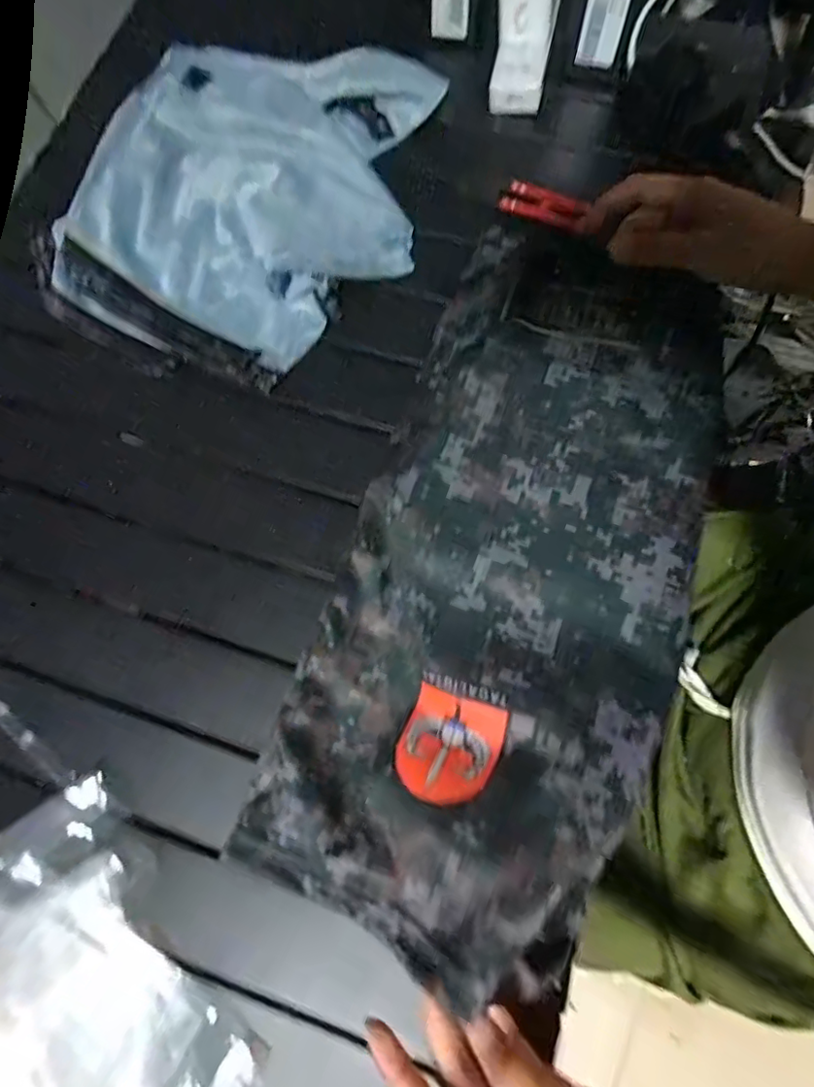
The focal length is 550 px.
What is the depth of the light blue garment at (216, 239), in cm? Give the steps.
Edge pixels: (36, 239), (413, 239)
True span ≈ 29.8 cm
Span in the image = 413 − 36 = 377 px
Depth = focal length × true span / span in the image = 550 × 29.8 / 377 = 43.5 cm
